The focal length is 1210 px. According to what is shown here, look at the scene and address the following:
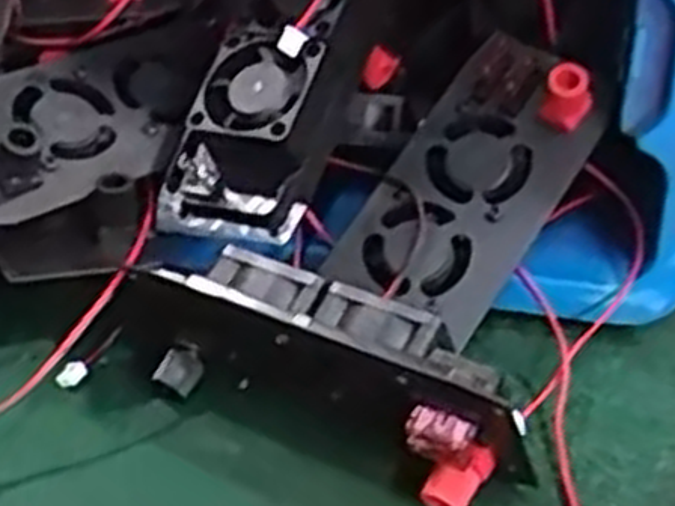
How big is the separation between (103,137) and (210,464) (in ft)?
0.421

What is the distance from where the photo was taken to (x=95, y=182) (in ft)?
1.342

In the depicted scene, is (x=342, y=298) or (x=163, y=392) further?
(x=163, y=392)

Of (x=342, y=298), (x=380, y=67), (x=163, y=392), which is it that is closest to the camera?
(x=342, y=298)

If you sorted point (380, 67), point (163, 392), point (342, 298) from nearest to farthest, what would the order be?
point (342, 298), point (163, 392), point (380, 67)

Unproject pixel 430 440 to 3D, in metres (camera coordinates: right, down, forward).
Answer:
(0.026, 0.053, 0.340)

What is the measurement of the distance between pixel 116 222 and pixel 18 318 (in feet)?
0.237

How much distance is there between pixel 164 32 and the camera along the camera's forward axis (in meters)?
0.471

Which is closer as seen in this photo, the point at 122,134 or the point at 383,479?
the point at 383,479

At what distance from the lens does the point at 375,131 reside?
47.3 cm

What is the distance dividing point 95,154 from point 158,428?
102 millimetres

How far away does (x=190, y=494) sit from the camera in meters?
0.367

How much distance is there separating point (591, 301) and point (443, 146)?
76mm

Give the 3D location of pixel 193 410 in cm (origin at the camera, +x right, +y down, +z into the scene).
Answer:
(-4.8, 5.2, 40.0)

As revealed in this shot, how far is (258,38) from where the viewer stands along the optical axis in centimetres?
41.9

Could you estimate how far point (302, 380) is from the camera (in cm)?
39.7

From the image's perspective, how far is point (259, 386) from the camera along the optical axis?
15.95 inches

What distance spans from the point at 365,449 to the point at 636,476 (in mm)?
84

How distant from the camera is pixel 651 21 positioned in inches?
15.53

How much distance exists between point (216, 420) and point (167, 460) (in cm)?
2.3

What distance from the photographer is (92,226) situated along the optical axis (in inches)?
16.10

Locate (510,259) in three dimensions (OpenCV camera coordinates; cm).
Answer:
(6.0, 0.2, 42.4)

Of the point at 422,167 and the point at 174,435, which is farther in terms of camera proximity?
the point at 422,167
